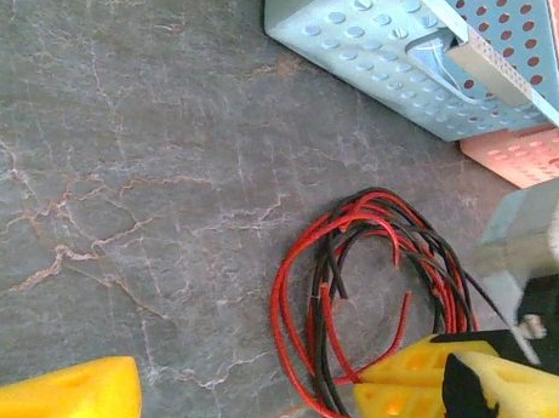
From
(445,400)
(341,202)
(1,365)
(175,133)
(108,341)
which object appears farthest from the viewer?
(341,202)

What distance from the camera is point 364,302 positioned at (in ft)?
0.859

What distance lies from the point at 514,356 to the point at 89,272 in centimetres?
15.4

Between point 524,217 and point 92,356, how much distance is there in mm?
139

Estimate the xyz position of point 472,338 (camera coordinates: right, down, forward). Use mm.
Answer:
(77, 52, 190)

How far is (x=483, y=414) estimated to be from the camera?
0.248 feet

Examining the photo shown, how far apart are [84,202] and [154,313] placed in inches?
1.85

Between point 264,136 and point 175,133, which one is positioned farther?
point 264,136

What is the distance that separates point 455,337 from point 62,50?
0.188 m

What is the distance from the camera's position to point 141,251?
0.177 m

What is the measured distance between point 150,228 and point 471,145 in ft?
0.916

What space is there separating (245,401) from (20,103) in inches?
5.52

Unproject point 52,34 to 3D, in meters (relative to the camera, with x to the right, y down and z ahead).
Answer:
(-0.080, -0.062, 0.168)

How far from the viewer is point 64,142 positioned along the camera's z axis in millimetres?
164

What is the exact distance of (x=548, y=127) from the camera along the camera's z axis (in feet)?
1.057

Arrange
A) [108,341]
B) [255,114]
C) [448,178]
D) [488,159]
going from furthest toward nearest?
[488,159], [448,178], [255,114], [108,341]

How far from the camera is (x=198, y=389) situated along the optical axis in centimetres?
18.2

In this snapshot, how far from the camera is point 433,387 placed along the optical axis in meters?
0.181

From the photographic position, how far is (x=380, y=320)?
26.9 centimetres

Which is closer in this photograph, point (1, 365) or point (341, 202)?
point (1, 365)

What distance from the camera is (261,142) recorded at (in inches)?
9.05

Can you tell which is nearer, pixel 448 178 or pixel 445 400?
pixel 445 400

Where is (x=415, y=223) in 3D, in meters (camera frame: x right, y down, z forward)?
(0.084, 0.009, 0.293)
